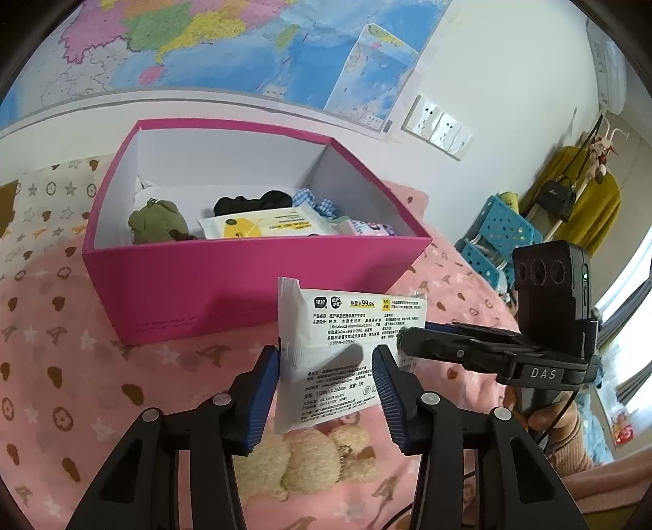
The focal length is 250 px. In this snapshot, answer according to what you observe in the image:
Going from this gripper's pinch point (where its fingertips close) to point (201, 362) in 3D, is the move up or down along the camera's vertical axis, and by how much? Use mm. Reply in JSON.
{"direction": "down", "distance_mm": 26}

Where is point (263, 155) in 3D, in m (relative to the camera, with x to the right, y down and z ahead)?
(-0.093, -0.191, 0.324)

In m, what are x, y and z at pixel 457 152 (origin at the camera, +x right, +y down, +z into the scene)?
(0.339, -0.344, 0.519)

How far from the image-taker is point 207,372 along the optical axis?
0.565 feet

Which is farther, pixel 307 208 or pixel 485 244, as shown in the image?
pixel 485 244

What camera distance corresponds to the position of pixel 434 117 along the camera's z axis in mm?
410

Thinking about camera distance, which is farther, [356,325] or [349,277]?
[349,277]

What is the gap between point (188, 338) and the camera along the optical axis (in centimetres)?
18.3

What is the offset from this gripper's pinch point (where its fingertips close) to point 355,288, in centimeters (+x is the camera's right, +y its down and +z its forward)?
(2.8, -3.2, 11.9)

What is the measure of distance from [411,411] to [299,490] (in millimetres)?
106

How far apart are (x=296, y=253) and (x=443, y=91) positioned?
0.506 meters

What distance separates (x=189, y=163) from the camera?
10.87 inches

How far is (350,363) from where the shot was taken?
0.123 meters

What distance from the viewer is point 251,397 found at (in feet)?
0.255

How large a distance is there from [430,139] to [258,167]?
384 millimetres

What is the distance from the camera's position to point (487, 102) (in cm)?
40.9

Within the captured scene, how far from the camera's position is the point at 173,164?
10.40 inches

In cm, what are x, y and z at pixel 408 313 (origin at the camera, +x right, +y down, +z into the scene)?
(4.8, 1.6, 14.3)

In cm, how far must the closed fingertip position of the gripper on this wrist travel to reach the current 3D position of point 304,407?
3.2

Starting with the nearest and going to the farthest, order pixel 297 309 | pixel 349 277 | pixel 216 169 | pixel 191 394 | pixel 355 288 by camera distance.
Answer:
pixel 297 309 → pixel 191 394 → pixel 349 277 → pixel 355 288 → pixel 216 169

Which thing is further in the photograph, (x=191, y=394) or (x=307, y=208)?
(x=307, y=208)

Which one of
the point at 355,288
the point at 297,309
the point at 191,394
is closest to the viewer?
the point at 297,309

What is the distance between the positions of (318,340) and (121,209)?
0.229 metres

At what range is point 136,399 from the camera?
0.427ft

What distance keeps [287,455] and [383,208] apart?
0.273 meters

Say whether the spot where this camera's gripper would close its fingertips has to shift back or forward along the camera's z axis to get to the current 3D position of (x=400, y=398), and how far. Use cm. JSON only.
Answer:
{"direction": "back", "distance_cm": 5.3}

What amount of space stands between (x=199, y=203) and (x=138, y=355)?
217mm
